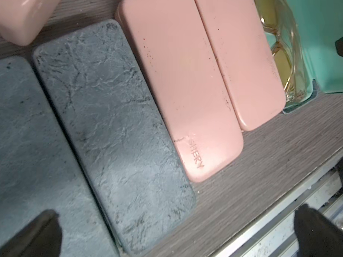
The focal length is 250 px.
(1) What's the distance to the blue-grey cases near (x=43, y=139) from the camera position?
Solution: 16.4 centimeters.
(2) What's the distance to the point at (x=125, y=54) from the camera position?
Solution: 18.3 centimeters.
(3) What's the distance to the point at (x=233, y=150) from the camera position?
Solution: 23.3 centimeters.
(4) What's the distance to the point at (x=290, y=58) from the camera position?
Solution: 28.6 centimeters.
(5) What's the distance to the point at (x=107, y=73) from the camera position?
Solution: 17.9 centimeters.
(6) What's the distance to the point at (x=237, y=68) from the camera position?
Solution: 23.2 centimeters.
